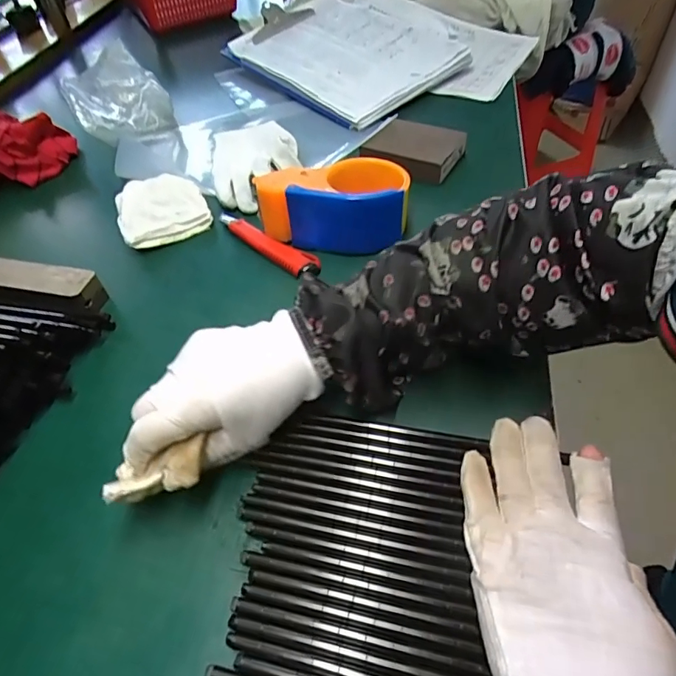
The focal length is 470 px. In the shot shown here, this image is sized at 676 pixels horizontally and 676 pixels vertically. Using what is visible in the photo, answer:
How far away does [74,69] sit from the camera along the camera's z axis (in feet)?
3.045

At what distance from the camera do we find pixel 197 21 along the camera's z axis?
2.985 feet

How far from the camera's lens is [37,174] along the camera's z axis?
565mm

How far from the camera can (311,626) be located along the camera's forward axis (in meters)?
0.248

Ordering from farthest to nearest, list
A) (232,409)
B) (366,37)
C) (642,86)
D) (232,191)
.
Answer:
(642,86) > (366,37) > (232,191) > (232,409)

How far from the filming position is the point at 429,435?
0.310m

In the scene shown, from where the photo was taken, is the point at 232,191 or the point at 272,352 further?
the point at 232,191

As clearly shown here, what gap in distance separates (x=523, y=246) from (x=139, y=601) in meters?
0.298

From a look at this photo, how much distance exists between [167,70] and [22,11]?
0.306 meters

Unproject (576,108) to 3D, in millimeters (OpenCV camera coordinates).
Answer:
(1085, -1045, 2134)

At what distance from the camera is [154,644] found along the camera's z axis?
255 mm

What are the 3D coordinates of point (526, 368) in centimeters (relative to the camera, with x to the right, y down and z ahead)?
(13.0, 2.1, 32.9)

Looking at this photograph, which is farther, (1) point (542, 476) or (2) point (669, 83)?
(2) point (669, 83)

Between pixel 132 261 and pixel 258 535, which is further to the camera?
pixel 132 261

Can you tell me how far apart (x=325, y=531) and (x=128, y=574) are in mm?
120

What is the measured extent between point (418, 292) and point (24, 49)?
109.3 centimetres

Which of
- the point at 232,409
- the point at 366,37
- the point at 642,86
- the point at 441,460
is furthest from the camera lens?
the point at 642,86

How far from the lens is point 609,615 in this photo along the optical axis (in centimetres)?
21.3

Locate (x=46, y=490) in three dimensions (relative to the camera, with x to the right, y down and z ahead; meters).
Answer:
(-0.195, 0.102, 0.314)

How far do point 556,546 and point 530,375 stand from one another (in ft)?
0.397

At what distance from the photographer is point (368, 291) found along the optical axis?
0.946 ft

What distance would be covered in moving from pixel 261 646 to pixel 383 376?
0.526 ft

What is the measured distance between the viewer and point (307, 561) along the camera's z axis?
268mm
